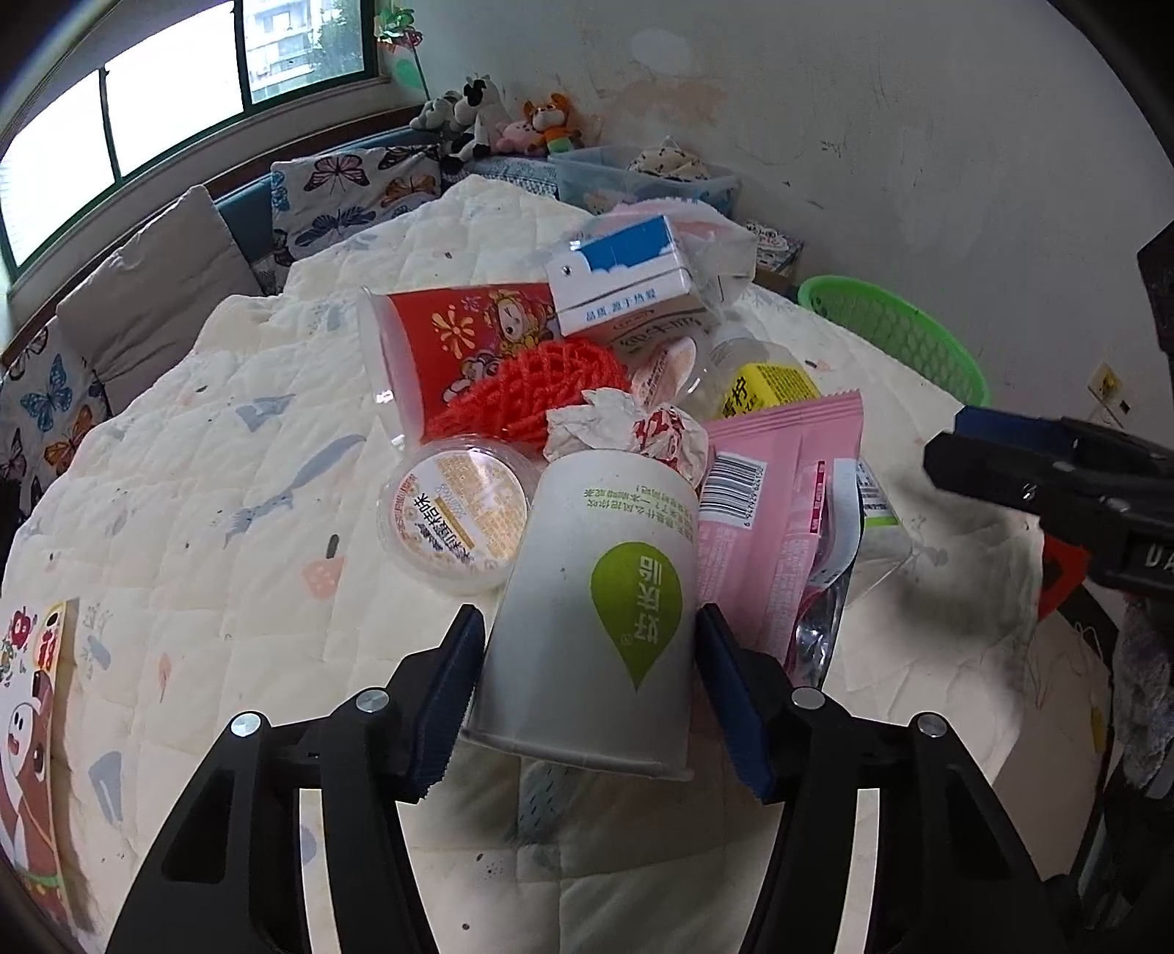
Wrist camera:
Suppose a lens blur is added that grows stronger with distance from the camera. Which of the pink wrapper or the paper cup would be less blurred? The paper cup
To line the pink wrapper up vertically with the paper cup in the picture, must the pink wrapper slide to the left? Yes
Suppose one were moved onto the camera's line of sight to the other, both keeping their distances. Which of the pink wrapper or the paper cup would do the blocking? The paper cup
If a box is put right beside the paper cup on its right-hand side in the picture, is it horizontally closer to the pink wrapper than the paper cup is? Yes
